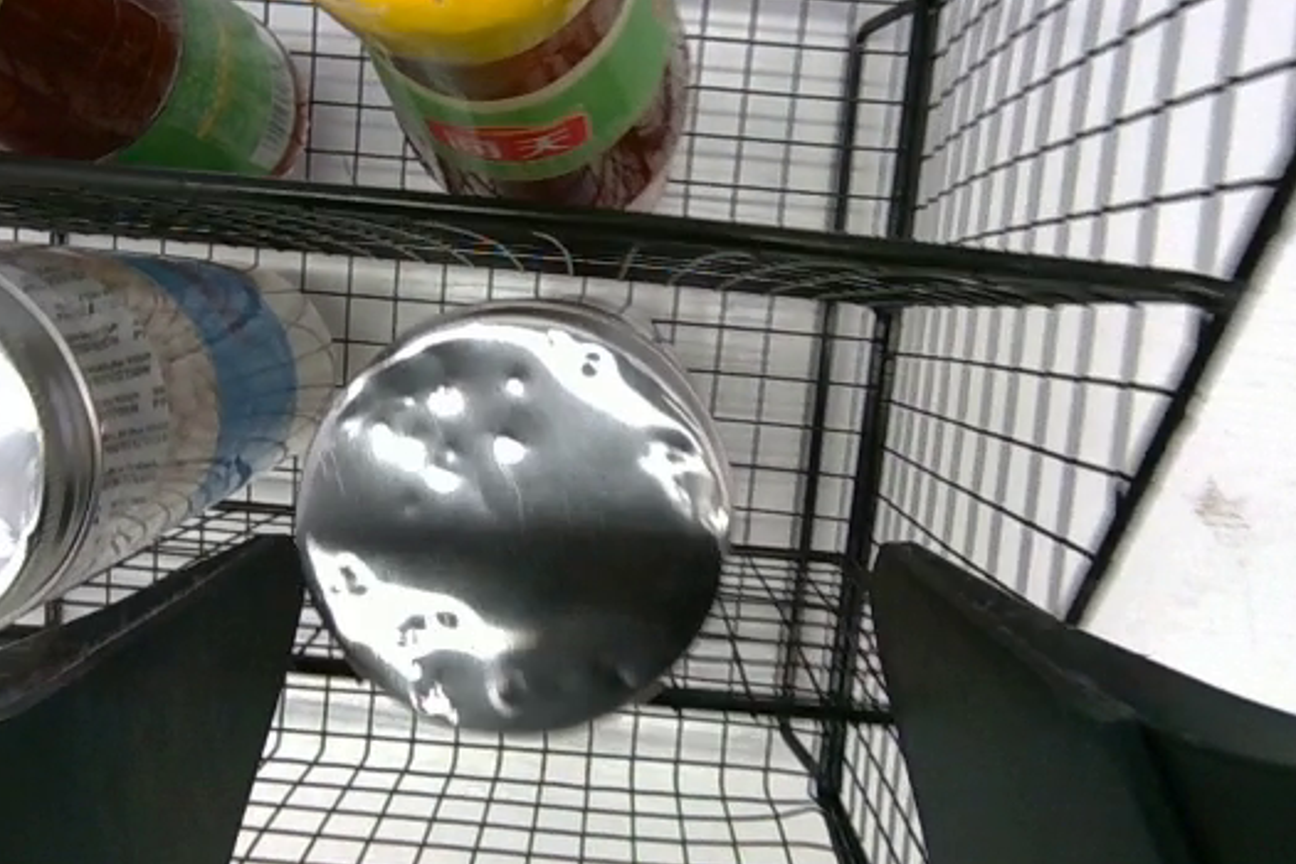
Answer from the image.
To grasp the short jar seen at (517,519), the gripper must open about 5.6cm.
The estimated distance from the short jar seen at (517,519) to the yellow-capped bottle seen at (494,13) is 6.1cm.
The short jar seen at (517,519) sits 12.1cm from the camera.
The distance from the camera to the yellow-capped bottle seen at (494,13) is 7.9cm.
